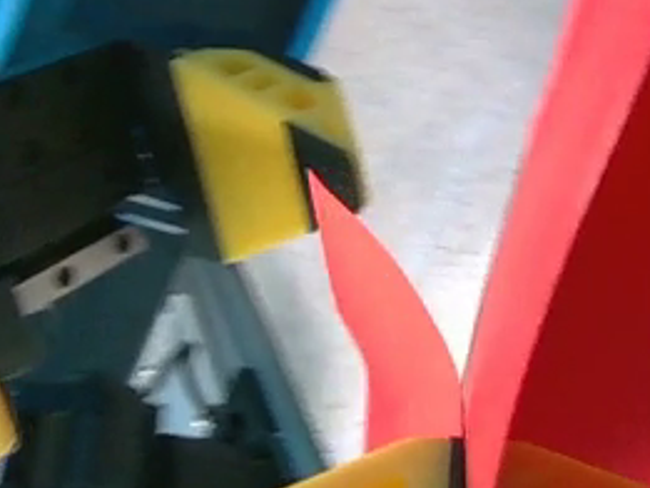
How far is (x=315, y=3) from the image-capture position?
0.798m

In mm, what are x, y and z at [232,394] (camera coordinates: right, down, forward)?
(-58, 98, 674)

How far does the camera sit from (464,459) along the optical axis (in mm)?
85

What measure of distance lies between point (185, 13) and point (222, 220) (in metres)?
0.553

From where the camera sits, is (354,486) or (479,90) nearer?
(354,486)

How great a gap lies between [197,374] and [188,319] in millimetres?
69

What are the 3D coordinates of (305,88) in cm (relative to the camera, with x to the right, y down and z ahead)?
(-0.5, -3.9, 24.5)

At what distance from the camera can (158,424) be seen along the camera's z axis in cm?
55.0

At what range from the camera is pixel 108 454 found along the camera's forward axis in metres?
0.516

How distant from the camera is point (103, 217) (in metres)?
0.282

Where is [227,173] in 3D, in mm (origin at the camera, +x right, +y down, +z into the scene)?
(-24, -19, 254)

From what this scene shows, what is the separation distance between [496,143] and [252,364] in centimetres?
26.9

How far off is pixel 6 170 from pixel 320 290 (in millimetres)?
378

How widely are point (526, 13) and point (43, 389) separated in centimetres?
31.1

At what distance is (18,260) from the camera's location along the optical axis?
26.0 centimetres

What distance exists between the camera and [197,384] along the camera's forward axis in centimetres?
75.3

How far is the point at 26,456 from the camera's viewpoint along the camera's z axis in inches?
19.90

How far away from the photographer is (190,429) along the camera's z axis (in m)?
0.739

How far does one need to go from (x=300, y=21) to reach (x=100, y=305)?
11.63 inches
